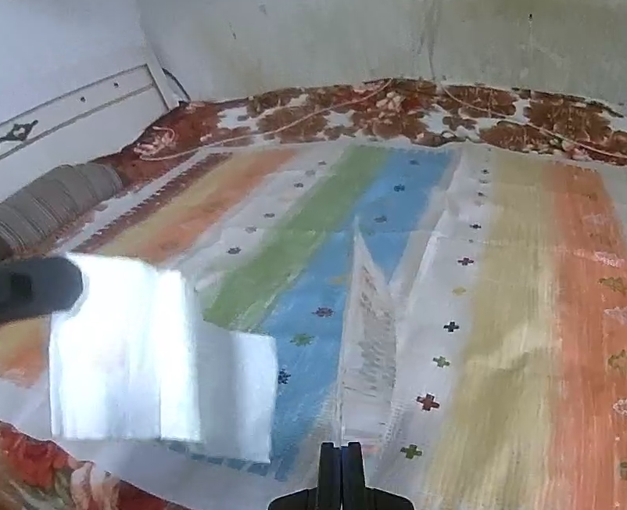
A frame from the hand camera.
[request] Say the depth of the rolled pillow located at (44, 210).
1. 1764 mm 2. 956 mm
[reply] 2. 956 mm
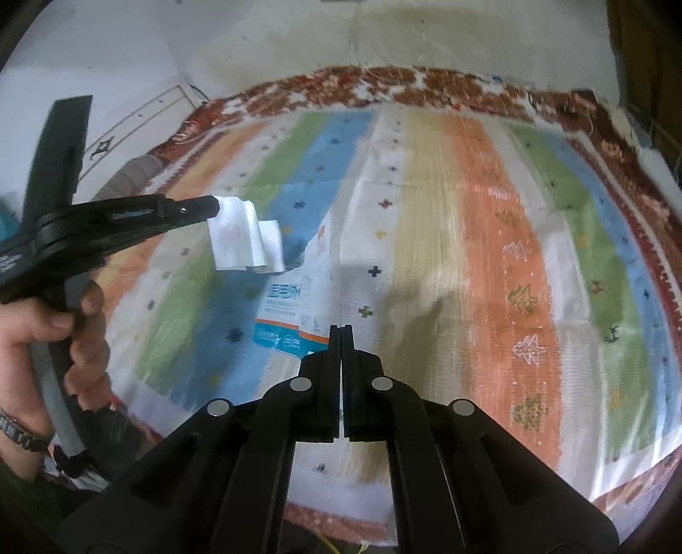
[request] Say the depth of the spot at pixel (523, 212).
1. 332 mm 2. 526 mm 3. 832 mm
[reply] 1. 332 mm
